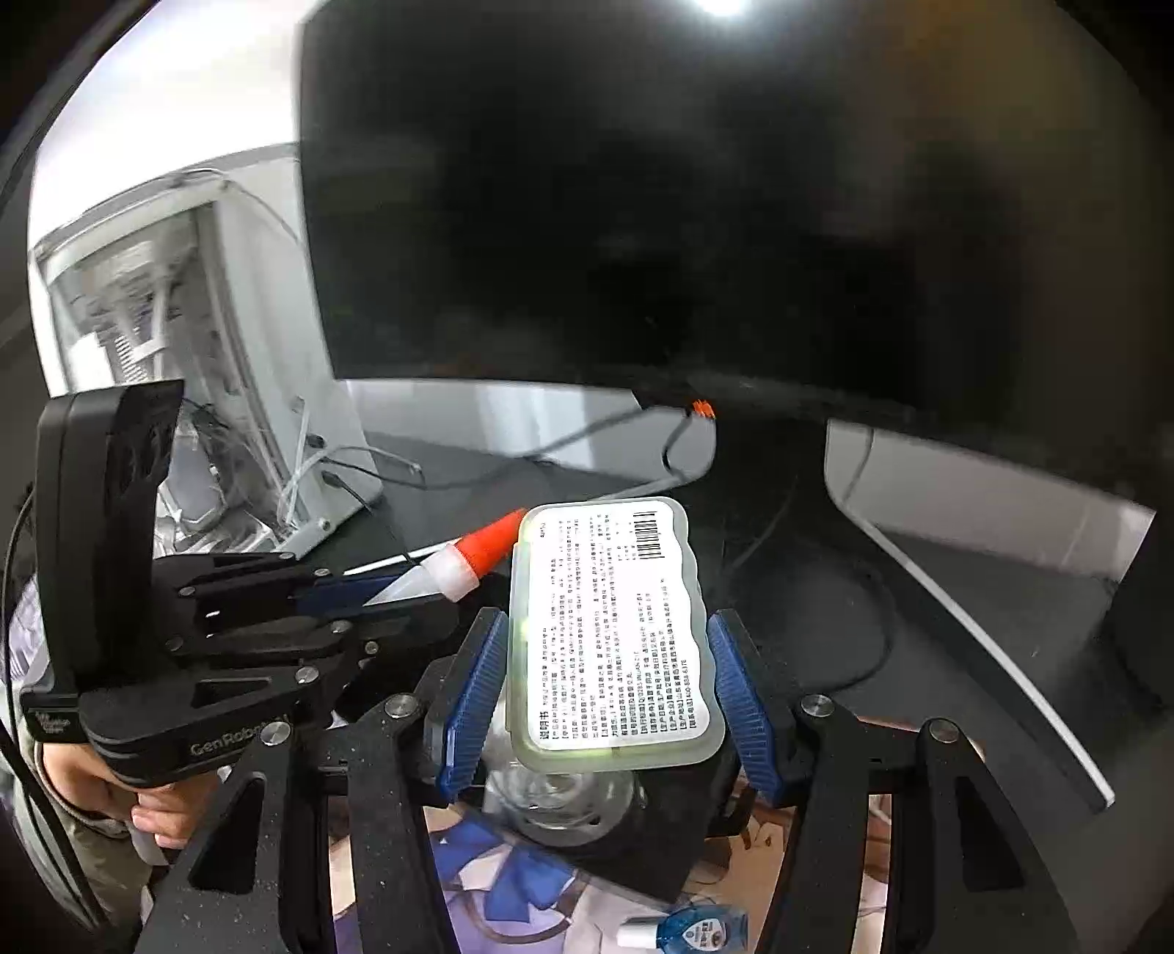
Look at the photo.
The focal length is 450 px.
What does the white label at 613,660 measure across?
4.2 cm
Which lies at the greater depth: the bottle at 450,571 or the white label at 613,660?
The bottle
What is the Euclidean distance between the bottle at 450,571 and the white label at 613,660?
8.9 cm
